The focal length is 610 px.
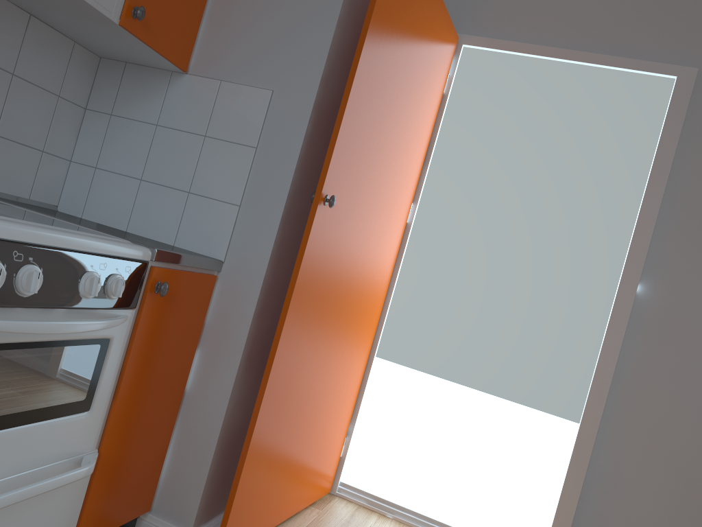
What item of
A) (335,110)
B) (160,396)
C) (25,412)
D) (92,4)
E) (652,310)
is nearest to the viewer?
(25,412)

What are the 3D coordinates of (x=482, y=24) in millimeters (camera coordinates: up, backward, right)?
(1007, -2636, 651)

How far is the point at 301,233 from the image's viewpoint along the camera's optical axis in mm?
2017

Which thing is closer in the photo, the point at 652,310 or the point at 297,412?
the point at 297,412

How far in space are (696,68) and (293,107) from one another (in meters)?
1.62

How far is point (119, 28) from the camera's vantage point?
5.53ft

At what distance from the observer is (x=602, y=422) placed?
2.35 m

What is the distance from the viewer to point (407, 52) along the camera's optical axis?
212cm

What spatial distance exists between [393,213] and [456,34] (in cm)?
82

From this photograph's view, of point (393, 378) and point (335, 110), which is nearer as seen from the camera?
point (335, 110)

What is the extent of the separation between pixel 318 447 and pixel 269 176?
3.55 ft

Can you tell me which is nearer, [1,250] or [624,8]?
[1,250]

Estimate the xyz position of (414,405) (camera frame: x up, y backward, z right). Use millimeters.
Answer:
(-2666, -10920, 1468)

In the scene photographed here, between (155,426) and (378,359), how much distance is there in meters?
14.1

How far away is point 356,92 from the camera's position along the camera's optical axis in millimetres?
1831

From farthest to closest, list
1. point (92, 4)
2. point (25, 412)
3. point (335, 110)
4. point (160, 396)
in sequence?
point (335, 110) > point (160, 396) > point (92, 4) > point (25, 412)

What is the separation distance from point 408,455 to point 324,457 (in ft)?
18.1

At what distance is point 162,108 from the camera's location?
1992 millimetres

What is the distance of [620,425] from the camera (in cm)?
233

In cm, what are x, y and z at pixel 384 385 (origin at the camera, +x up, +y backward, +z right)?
(-256, -1209, 104)

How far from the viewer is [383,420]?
357 inches

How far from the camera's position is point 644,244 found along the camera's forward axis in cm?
233

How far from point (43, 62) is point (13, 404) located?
114cm
